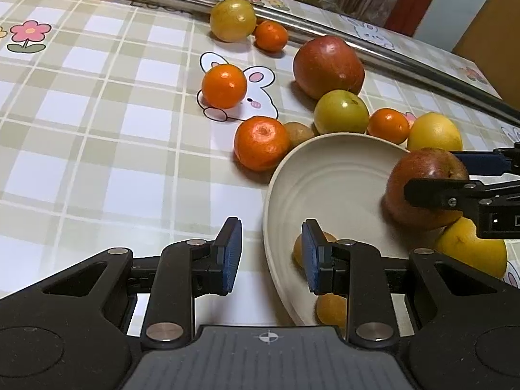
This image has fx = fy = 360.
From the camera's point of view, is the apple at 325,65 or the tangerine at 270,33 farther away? The tangerine.
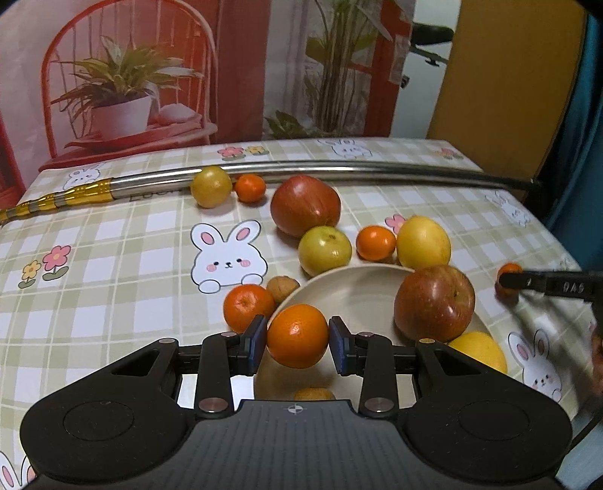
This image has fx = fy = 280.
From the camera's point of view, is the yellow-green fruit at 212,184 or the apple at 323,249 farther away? The yellow-green fruit.
